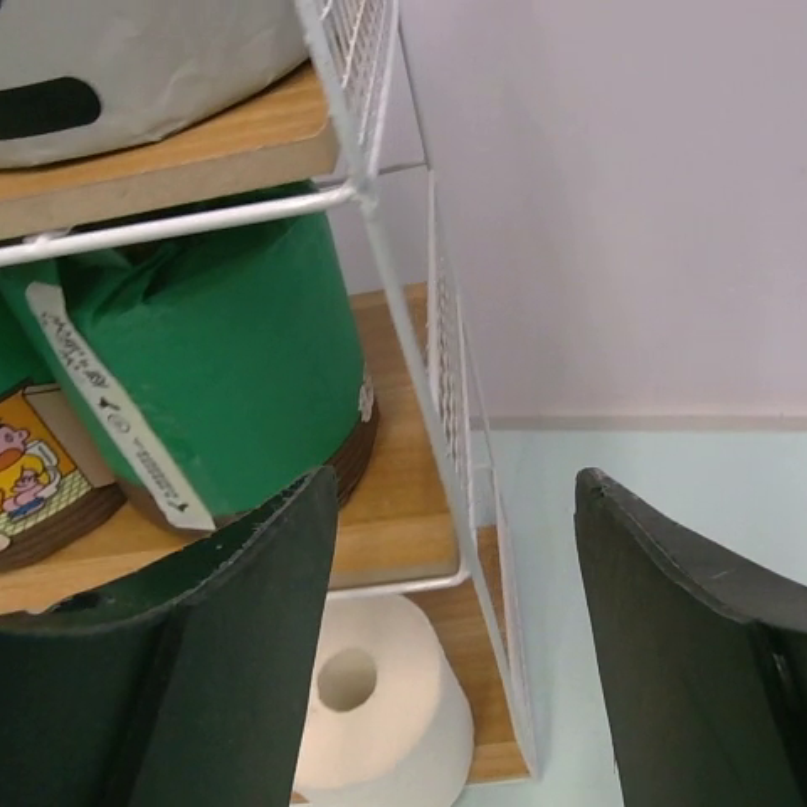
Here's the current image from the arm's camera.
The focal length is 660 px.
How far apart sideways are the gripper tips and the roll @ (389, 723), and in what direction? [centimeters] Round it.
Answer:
3 cm to the left
